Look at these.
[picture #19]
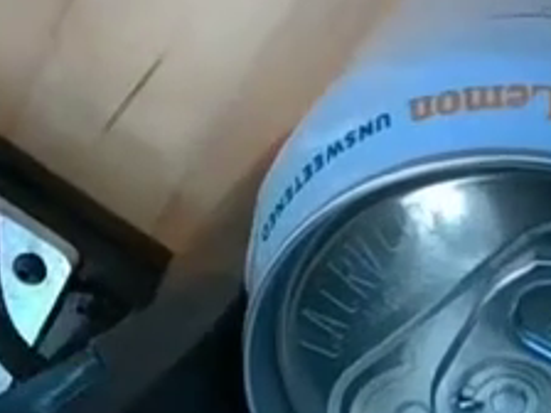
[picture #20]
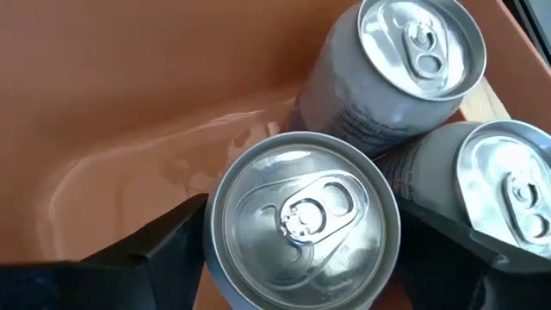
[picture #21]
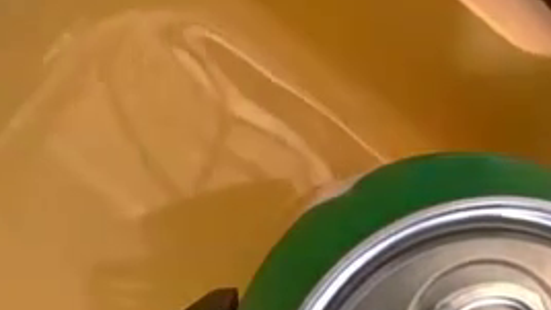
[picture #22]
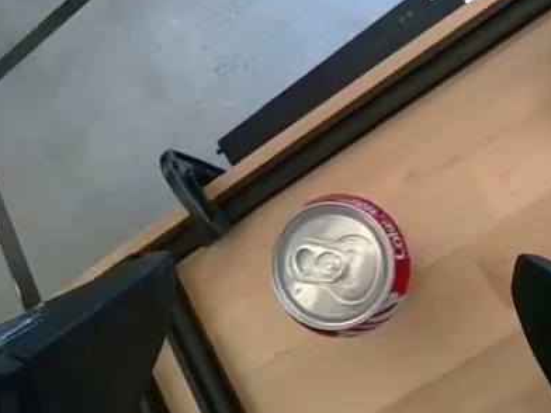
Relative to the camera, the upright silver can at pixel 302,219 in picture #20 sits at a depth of 78 mm.
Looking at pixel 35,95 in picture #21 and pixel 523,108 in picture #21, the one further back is pixel 35,95 in picture #21.
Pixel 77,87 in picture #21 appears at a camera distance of 211 mm.
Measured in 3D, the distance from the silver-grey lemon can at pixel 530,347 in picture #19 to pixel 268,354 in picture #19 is 27 mm.
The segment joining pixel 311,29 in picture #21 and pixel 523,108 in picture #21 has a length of 70 mm.
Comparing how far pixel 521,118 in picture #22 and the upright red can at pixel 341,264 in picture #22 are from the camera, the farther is pixel 521,118 in picture #22.
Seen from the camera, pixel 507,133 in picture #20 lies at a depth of 96 mm.
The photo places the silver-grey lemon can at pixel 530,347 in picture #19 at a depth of 78 mm.
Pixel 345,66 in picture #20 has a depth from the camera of 102 mm.
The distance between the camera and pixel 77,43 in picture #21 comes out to 211 mm.
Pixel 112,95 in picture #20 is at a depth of 164 mm.
